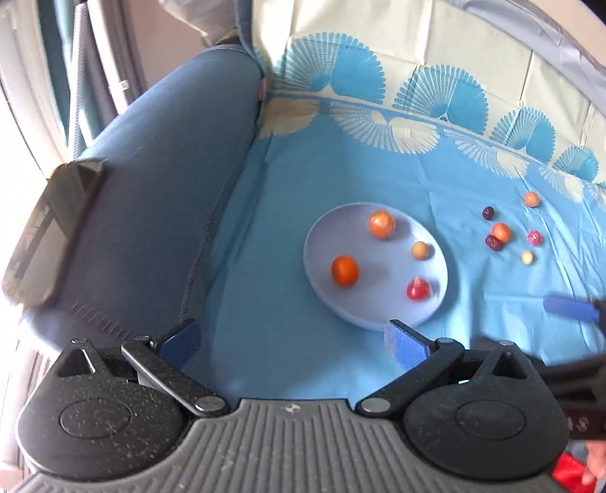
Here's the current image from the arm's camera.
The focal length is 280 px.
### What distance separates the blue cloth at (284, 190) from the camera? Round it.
Looks like 43 centimetres.

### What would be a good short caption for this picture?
Robot gripper facing a plate of small fruits

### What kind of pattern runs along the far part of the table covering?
It has rows of fan or shell shapes in blue and cream.

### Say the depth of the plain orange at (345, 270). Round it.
The camera is 32 centimetres from the plain orange at (345, 270).

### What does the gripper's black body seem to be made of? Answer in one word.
Plastic

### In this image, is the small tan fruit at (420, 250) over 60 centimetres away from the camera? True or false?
False.

